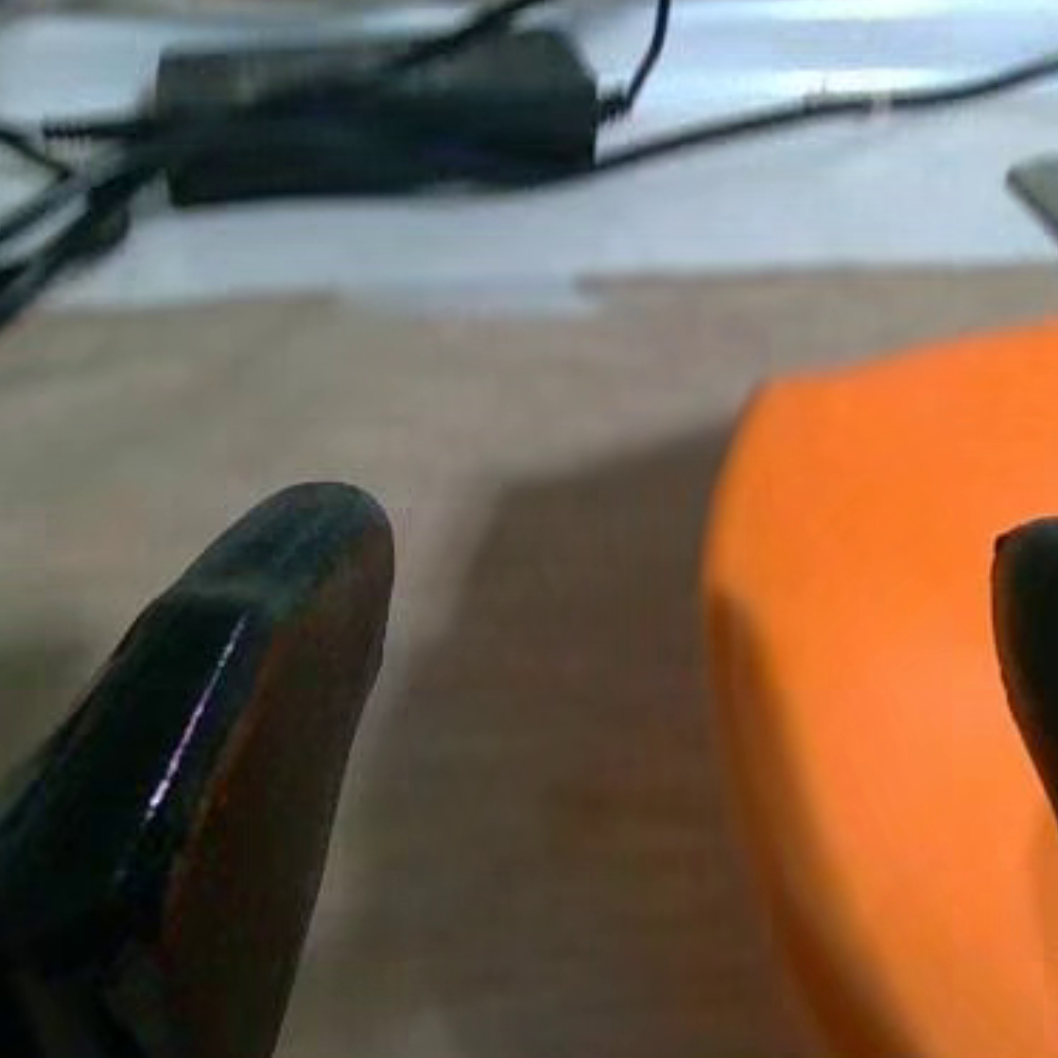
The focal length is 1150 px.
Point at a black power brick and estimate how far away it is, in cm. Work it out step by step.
Position in the image: (497, 114)
Edge pixels: (374, 42), (383, 192)
Size in the image = √((383 - 374)² + (192 - 42)²) = 150 px
True size ≈ 4.8 cm
Distance = focal length × true size / size in the image = 1150 × 4.8 / 150 = 36.8 cm
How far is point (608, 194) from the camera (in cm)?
36.2
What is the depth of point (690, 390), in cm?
27.5
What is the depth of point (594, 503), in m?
0.240
